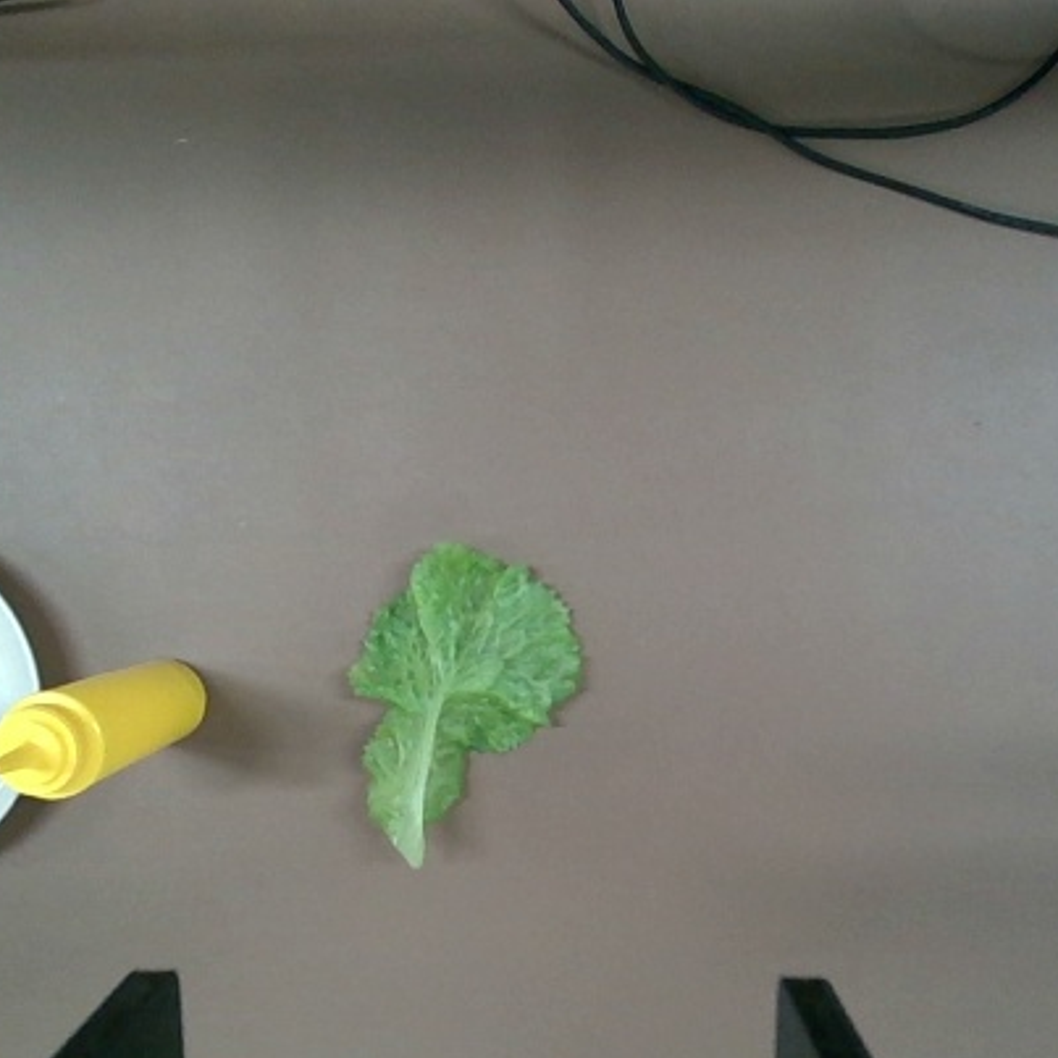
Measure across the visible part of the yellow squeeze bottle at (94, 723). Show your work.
Real span ≈ 4.5 cm
Edge pixels: (75, 684), (118, 771)
Apparent span = √((118 − 75)² + (771 − 684)²) = 97 px
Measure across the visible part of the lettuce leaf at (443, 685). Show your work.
Real span ≈ 14.1 cm
Edge pixels: (368, 770), (537, 580)
Apparent span = √((537 − 368)² + (770 − 580)²) = 254 px
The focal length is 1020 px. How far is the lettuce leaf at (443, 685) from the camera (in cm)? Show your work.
Depth = focal length × real span ÷ apparent span = 1020 × 14.1 ÷ 254 = 56.6 cm
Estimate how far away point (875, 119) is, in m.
0.553
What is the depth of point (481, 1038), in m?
0.591
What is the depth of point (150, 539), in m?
0.574
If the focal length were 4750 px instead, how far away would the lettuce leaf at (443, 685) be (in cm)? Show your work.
Depth = focal length × real span ÷ apparent span = 4750 × 14.1 ÷ 254 = 263.7 cm
